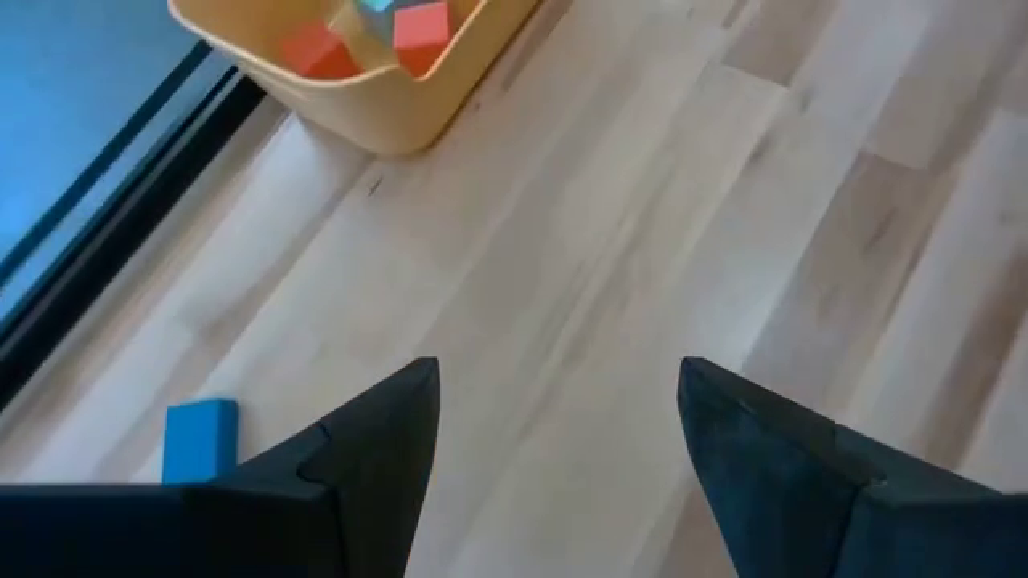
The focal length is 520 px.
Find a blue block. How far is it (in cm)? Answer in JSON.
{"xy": [203, 437], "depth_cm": 24.6}
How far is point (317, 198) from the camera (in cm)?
29.7
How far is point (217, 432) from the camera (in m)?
0.247
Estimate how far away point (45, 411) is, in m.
0.282
